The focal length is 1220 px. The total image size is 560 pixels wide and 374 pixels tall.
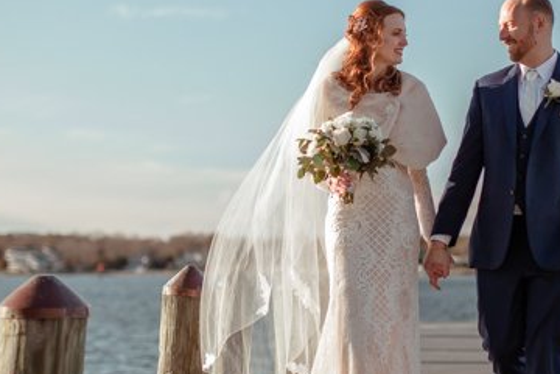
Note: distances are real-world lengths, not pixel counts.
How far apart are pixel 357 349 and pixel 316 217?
873mm

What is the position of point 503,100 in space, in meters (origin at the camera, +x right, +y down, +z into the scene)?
(1.14, -0.44, 6.18)

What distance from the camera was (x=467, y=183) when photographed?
20.8 ft

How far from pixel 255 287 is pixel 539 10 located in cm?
214

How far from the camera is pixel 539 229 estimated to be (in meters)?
5.94

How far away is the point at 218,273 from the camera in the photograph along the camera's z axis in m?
6.73

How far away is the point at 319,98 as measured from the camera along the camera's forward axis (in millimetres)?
6441

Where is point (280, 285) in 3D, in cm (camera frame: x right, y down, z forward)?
(1, 54, 672)

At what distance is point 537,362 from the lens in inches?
237

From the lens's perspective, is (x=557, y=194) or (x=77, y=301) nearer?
(x=77, y=301)

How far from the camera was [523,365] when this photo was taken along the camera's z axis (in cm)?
638

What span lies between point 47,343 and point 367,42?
2.50 metres

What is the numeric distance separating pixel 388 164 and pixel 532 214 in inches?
30.5

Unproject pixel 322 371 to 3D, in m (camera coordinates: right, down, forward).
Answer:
(0.22, 0.94, 6.27)

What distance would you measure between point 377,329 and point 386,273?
0.29 meters

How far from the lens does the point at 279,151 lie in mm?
6754

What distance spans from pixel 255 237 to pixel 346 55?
112 centimetres

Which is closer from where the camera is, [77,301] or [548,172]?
[77,301]

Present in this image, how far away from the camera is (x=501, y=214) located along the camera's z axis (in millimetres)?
6083

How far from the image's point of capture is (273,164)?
679 cm
